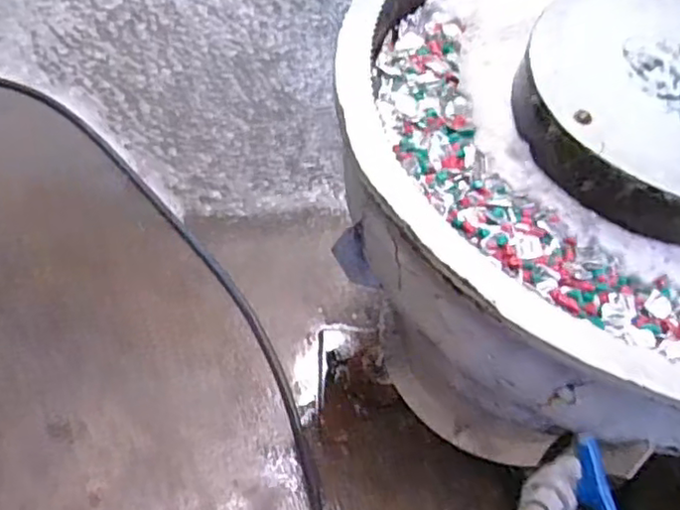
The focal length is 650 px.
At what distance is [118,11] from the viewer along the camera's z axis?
7.924ft

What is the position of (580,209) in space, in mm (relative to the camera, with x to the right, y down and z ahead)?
(318, -58, 914)

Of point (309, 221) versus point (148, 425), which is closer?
point (148, 425)

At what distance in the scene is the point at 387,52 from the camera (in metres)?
1.11

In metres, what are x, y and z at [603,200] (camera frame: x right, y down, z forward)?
(0.344, -0.069, 0.907)

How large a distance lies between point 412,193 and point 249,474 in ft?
2.86

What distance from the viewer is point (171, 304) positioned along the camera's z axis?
5.435ft

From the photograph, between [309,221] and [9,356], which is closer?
[9,356]

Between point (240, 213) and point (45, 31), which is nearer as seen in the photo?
point (240, 213)

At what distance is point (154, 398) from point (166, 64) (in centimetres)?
126.4

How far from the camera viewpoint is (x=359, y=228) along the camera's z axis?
97.0cm

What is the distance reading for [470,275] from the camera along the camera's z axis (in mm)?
753

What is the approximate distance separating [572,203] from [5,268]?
148.5 cm

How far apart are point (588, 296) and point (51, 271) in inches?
55.45

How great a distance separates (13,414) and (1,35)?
1.47 metres

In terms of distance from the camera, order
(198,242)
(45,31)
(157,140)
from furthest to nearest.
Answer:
(45,31) > (157,140) > (198,242)

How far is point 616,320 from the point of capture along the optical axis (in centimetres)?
83.4

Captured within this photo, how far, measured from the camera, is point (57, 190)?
6.134 feet

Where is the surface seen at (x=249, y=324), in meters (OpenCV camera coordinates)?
(-0.233, 0.180, 1.649)

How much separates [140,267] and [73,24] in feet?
3.73

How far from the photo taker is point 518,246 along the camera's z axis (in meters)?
0.87

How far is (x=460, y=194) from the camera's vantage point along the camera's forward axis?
919 millimetres

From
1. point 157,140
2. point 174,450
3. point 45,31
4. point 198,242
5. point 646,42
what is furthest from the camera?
point 45,31
